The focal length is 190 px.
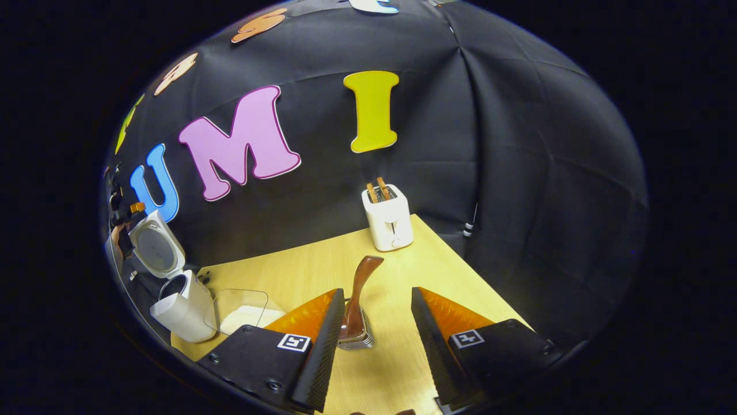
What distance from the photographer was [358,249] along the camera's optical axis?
579 mm

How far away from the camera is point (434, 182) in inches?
24.86

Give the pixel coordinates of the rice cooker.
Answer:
(181, 308)

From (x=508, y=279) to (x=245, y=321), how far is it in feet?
2.809

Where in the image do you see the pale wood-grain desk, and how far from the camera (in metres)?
[322,270], 0.518 metres

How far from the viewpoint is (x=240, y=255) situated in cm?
62.1

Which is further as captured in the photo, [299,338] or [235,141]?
[235,141]

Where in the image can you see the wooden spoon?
[359,287]

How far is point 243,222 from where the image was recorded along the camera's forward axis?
0.538 m

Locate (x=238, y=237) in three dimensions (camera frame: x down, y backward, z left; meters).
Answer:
(0.103, -0.565, 0.493)

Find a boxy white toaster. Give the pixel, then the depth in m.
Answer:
(389, 218), 0.480 m

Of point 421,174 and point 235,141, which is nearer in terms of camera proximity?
point 235,141

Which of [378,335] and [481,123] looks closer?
[378,335]

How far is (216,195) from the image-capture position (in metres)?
0.433

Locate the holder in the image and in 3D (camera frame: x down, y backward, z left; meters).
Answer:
(356, 337), at (0.220, -0.228, 0.021)

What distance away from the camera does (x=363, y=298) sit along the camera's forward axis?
38.8 centimetres

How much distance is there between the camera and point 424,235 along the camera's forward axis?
22.12 inches

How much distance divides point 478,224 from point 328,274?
54.3 cm

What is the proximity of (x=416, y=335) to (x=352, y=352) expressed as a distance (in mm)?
126

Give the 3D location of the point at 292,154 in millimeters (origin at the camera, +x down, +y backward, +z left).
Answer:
(-185, -458, 212)

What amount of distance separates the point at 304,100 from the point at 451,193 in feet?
1.947

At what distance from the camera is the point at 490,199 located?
0.520m
